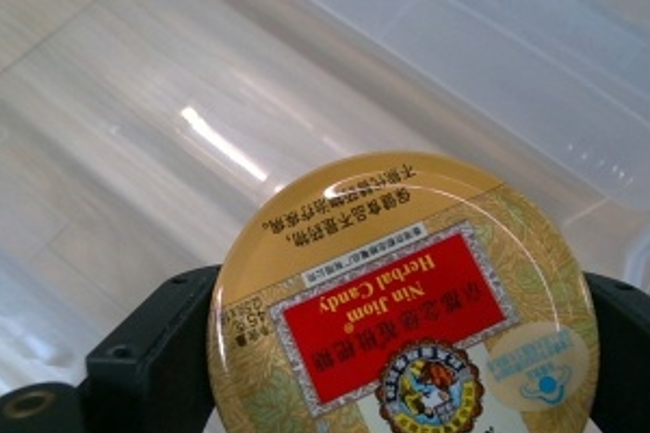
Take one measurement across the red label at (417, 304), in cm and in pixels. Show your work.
Physical size ~ 3.4 cm
Endpoints: (302, 358), (483, 275)
Size in pixels = sqrt((483 - 302)**2 + (358 - 275)**2) = 199 px
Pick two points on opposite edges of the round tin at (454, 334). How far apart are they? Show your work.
Physical size ~ 6.6 cm
Endpoints: (211, 334), (596, 334)
Size in pixels = 596 - 211 = 385 px
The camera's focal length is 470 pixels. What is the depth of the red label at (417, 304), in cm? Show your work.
Distance = focal length * physical size / size in pixels = 470 * 3.4 / 199 = 8.0 cm
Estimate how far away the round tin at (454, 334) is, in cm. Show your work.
Distance = focal length * physical size / size in pixels = 470 * 6.6 / 385 = 8.1 cm
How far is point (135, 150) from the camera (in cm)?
25.1
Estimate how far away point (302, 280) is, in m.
0.08
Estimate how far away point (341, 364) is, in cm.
7.8
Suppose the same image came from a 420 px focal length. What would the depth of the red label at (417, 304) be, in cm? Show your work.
Distance = focal length * physical size / size in pixels = 420 * 3.4 / 199 = 7.2 cm
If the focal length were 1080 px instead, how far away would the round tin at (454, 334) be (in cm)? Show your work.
Distance = focal length * physical size / size in pixels = 1080 * 6.6 / 385 = 18.5 cm
